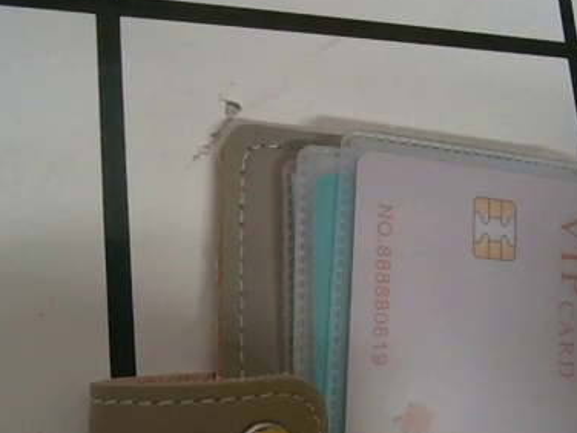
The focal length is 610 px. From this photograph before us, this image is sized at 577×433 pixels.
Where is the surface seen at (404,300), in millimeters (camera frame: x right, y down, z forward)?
(19, 14, 100)

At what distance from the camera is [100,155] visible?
102 millimetres

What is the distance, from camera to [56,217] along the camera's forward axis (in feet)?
0.322

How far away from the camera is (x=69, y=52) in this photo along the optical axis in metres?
0.105

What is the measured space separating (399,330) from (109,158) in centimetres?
5.5

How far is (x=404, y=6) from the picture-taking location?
0.413ft

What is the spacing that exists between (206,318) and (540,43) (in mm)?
95

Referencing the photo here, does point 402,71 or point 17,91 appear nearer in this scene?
point 17,91

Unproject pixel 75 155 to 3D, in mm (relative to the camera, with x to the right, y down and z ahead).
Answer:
(-34, -10, 101)

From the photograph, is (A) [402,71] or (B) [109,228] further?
(A) [402,71]

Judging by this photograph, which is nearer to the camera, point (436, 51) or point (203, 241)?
point (203, 241)

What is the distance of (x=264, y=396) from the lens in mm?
85

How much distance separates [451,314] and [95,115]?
0.068m

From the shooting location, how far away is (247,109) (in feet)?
0.365

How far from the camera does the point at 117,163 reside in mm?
103

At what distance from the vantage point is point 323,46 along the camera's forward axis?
11.8cm

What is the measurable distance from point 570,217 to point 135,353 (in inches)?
3.23

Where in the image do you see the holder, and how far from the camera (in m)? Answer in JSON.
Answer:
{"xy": [252, 260], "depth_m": 0.103}
